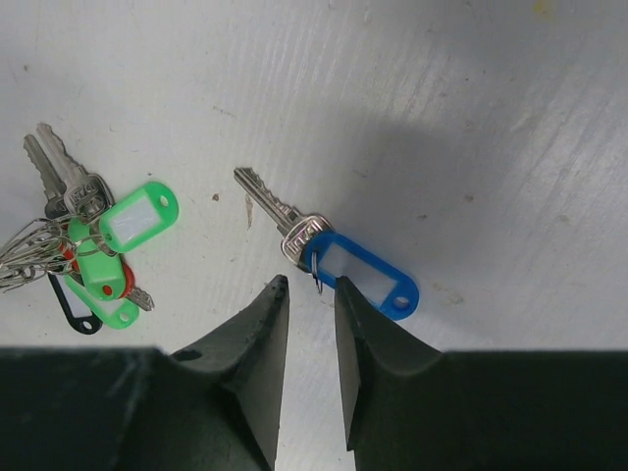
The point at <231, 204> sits 163 millimetres from the camera.
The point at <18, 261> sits 185 millimetres from the camera.
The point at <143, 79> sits 155 millimetres from the camera.
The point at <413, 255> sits 142 millimetres from the camera.
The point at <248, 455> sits 72 millimetres from the camera.
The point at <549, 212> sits 120 millimetres from the camera.
